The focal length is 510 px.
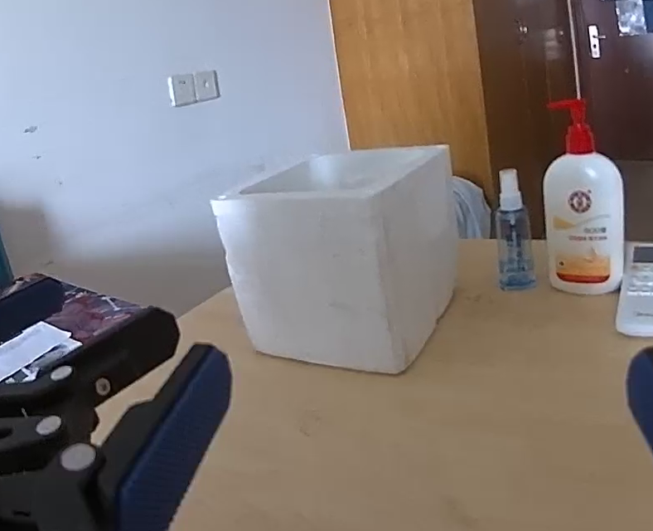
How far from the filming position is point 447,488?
0.978 ft

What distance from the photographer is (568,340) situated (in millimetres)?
409

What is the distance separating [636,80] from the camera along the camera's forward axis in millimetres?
3261

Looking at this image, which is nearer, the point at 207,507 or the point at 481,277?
the point at 207,507

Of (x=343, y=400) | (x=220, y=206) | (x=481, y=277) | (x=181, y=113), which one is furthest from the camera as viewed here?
(x=181, y=113)

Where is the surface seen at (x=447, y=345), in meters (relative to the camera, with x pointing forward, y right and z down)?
(0.456, 0.110, 0.075)

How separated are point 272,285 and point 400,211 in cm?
13.6

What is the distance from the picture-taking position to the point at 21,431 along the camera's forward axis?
105mm

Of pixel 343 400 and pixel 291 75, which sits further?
pixel 291 75

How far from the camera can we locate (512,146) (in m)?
2.004

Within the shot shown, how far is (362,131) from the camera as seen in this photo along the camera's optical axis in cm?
200.1

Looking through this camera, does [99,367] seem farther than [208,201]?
No

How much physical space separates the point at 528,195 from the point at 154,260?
5.651 feet

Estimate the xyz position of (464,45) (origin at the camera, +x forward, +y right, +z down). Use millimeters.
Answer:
(1621, 469, -774)

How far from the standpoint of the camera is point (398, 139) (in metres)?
1.931

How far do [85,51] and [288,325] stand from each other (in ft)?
3.321

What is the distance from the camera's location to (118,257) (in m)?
1.244

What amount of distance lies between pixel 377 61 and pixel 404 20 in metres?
0.200

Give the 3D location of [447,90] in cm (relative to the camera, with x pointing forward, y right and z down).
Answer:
(172.9, 43.0, -63.2)

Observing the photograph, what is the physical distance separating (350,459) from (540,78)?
2.629 metres

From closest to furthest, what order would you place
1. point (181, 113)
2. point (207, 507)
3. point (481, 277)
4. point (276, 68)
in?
point (207, 507), point (481, 277), point (181, 113), point (276, 68)

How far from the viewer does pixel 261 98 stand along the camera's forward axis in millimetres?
1613

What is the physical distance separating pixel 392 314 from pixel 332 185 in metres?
0.210
